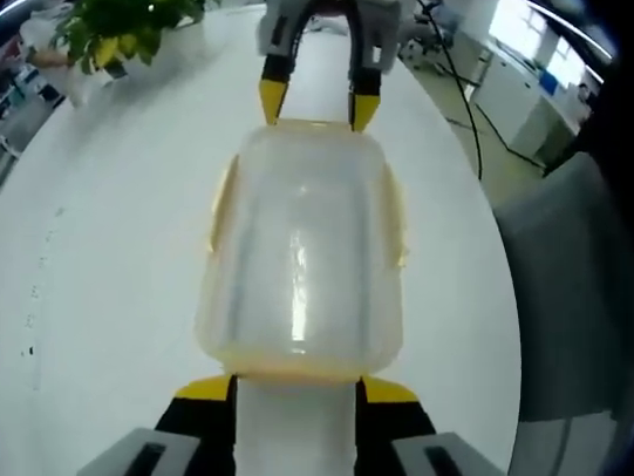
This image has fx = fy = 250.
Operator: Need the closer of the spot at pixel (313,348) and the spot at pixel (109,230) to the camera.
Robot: spot at pixel (313,348)
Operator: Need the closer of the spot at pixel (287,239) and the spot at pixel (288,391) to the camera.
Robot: spot at pixel (288,391)
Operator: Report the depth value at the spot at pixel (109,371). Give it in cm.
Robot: 14.1
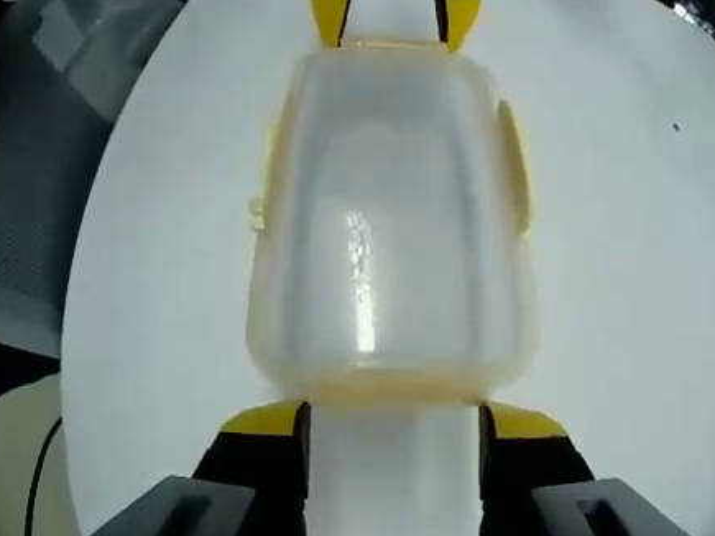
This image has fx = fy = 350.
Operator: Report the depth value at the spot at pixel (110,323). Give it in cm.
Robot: 19.3
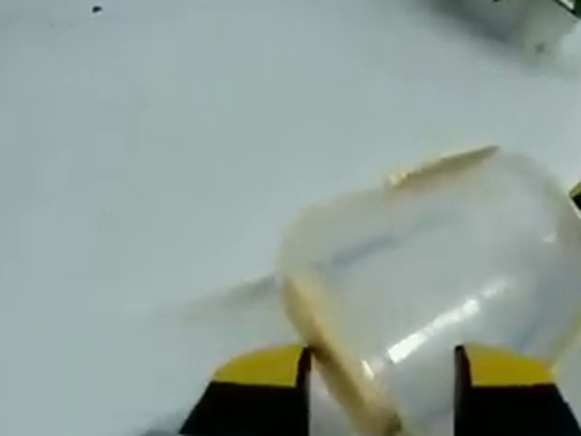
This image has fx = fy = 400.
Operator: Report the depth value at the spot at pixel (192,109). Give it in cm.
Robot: 26.6
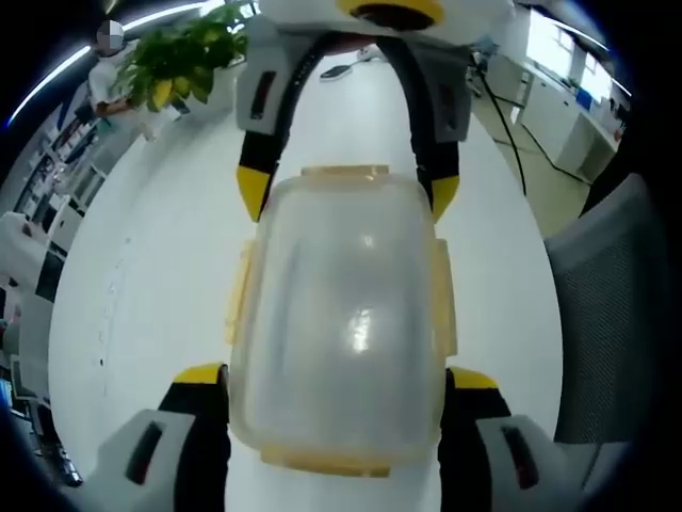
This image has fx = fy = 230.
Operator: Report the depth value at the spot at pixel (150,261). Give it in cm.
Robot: 23.0
